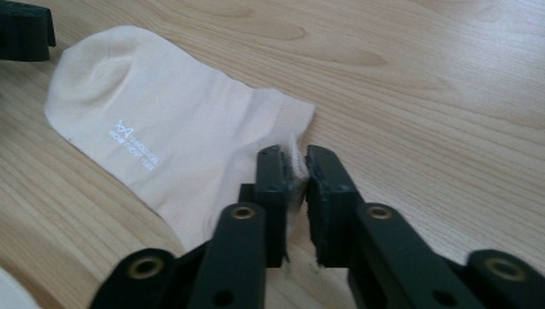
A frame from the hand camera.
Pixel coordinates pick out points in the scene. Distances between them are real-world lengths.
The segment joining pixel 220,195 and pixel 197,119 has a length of 2.1 in.
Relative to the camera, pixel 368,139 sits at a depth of 5.4 in.
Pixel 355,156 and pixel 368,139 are 0.4 in apart.
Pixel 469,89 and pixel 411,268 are 5.1 in apart.
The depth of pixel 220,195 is 4.9 in.
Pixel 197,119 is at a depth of 6.1 in.
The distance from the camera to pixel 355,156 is 5.3 in.
